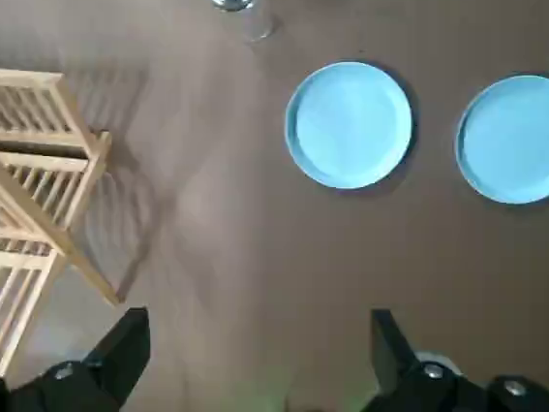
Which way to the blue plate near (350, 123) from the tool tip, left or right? right
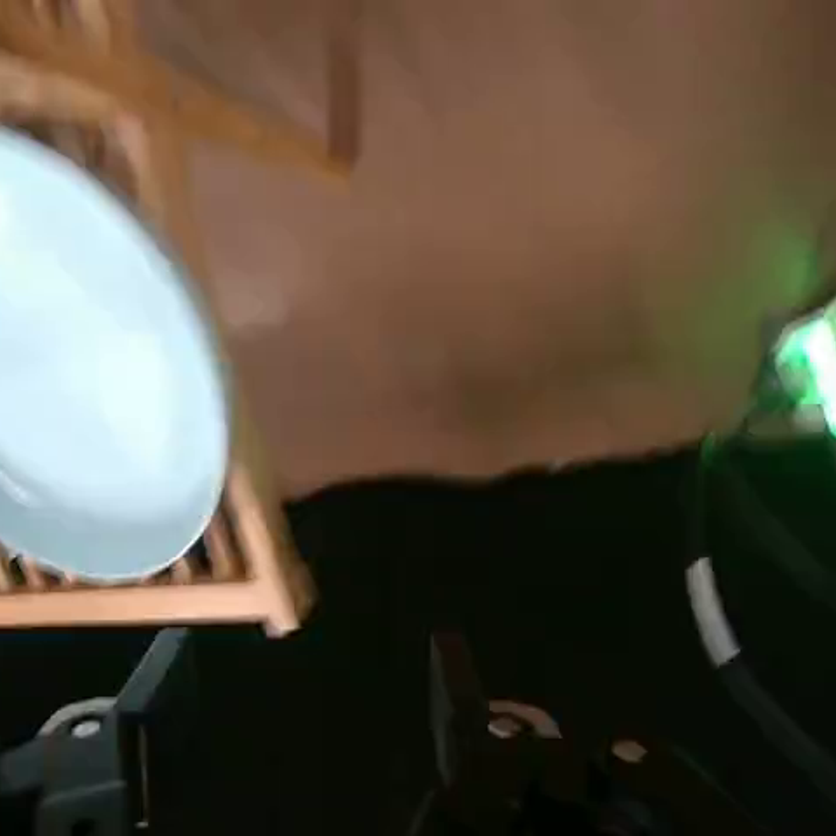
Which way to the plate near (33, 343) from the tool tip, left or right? left
